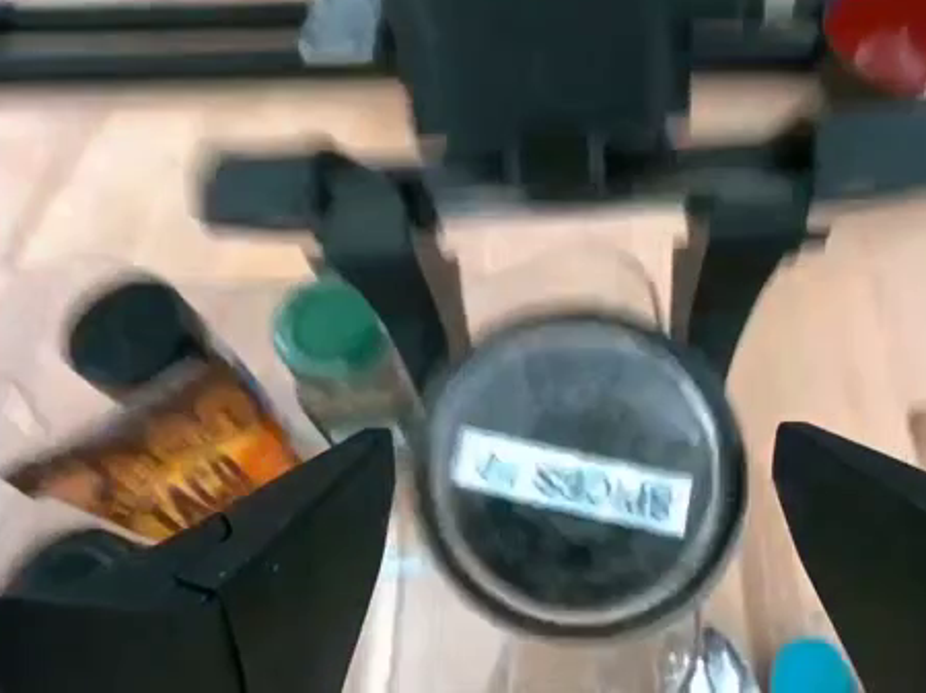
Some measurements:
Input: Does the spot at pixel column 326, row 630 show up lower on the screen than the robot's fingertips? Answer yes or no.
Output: Yes.
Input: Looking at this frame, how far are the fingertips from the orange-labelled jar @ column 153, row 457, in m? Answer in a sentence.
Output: From the fingertips, the distance to the orange-labelled jar @ column 153, row 457 comes to 0.180 m.
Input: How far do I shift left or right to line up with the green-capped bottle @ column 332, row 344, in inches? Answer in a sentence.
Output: The off-center distance of the green-capped bottle @ column 332, row 344 from the gripper centerline is 3.1 in left.
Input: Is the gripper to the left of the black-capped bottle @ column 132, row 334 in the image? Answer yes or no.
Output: no
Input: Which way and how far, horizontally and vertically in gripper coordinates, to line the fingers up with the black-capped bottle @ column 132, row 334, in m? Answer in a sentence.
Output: In gripper coordinates, pointing the fingers straight at the black-capped bottle @ column 132, row 334 calls for a shift of 0.147 m left and 0.026 m down.
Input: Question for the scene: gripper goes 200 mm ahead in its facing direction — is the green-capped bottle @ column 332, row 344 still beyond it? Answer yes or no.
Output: no
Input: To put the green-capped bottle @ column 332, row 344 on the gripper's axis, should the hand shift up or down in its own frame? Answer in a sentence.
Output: In the gripper's frame, pointing straight at the green-capped bottle @ column 332, row 344 requires the gripper to move down.
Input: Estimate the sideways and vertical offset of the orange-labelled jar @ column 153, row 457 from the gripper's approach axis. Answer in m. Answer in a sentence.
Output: The alignment correction needed for the orange-labelled jar @ column 153, row 457 in the gripper's frame is 0.135 m left and 0.063 m down.
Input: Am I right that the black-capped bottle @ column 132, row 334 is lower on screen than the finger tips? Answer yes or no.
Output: No.
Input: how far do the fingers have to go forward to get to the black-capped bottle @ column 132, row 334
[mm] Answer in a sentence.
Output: To be level with the black-capped bottle @ column 132, row 334, the gripper must still advance 122 mm.
